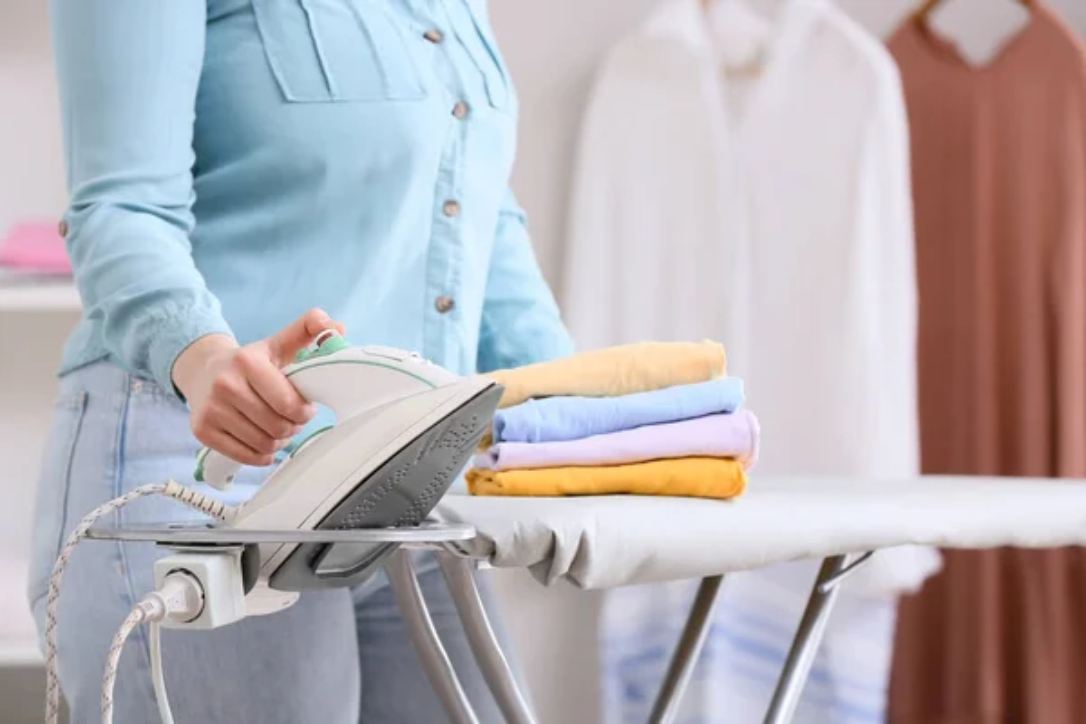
How far does the camera sit from the spot at pixel column 138, row 113? (Unit: m) Tell me briefly.
I'd say 1.70 m.
Quick check: how far is the yellow folded shirt at column 616, row 480 from the electric iron at column 355, row 464? (Unit: m) Tell me briefly.
0.39 m
Of the two, the electric iron and the blue folded shirt at column 614, row 411, which one is farther back? Tell me briefly.
It would be the blue folded shirt.
distance from camera to the stack of folded clothes? (Unit: m) Tell me briefly.
About 1.81 m.
Could you check which is nearer to the camera, the spot at pixel column 332, row 171 or the spot at pixel column 259, row 422? Tell me briefly.
Should be the spot at pixel column 259, row 422.
Distance between the blue folded shirt at column 614, row 411 and the spot at pixel column 333, row 205 please
(Unit: m) Tell me briefly.
I'd say 0.31 m.
